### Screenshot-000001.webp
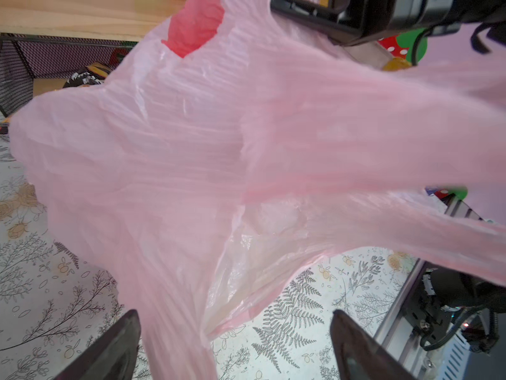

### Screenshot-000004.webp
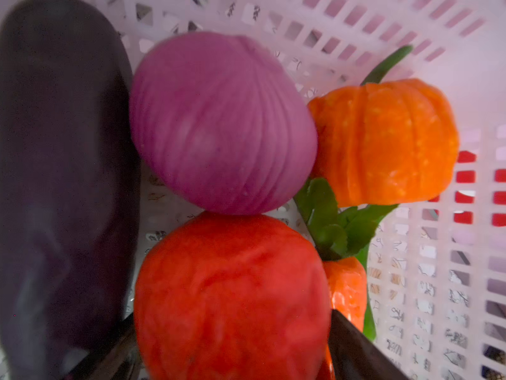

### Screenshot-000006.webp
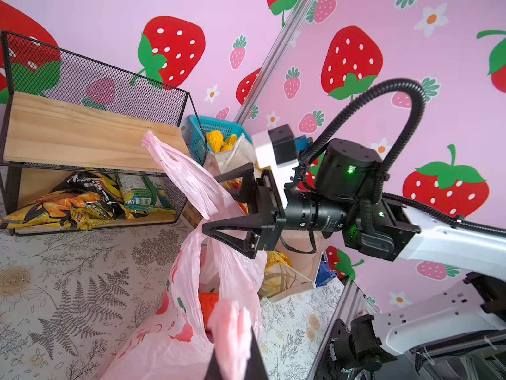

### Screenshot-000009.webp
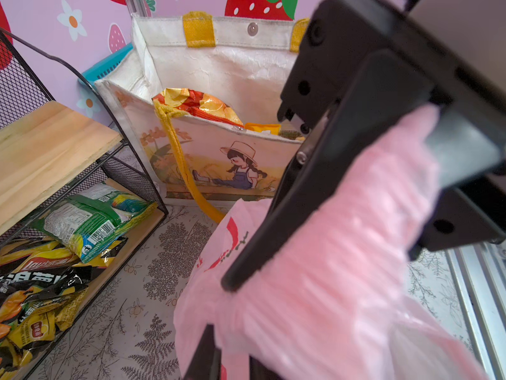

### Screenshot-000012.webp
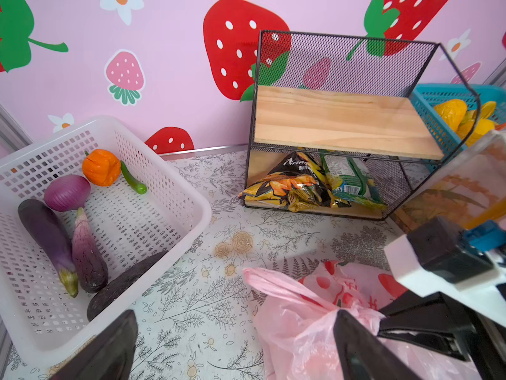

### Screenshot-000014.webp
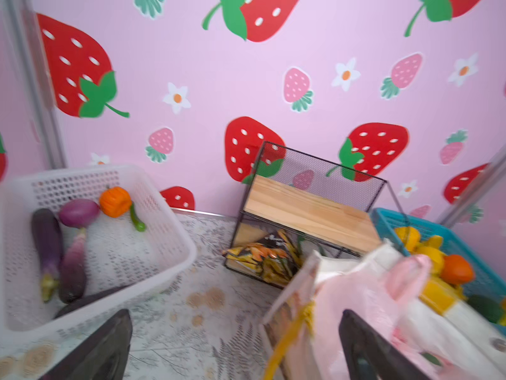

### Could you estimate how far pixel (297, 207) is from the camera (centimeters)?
46.9 cm.

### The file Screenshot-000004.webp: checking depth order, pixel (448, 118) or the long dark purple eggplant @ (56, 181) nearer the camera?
The long dark purple eggplant @ (56, 181).

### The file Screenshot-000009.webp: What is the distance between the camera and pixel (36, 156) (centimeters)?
22.3 cm.

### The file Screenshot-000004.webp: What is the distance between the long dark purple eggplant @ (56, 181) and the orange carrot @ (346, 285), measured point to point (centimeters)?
13.2 cm.

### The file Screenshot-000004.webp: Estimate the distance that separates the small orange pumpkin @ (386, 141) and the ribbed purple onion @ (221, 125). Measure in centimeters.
7.5 cm.

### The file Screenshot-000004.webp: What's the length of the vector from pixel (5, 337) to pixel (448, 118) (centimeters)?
18.1 cm.

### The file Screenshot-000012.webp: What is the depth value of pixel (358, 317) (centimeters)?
23.4 cm.

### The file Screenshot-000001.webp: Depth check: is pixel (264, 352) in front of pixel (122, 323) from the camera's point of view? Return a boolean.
False

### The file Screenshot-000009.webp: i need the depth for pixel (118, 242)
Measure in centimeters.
30.7 cm.

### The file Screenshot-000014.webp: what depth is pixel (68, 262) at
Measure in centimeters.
34.7 cm.

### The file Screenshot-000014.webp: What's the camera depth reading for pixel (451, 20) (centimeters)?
49.1 cm.

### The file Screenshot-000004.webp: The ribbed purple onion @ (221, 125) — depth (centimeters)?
6.2 cm.

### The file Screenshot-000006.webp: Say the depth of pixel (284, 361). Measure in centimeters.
47.1 cm.

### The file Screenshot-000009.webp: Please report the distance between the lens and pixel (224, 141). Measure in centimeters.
25.0 cm.

